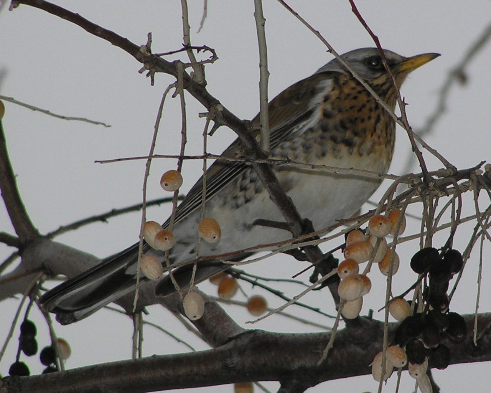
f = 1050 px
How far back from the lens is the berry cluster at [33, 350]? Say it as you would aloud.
fifty-nine centimetres

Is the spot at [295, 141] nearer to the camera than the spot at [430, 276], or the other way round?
the spot at [430, 276]

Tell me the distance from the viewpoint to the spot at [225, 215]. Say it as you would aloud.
sixty-seven centimetres

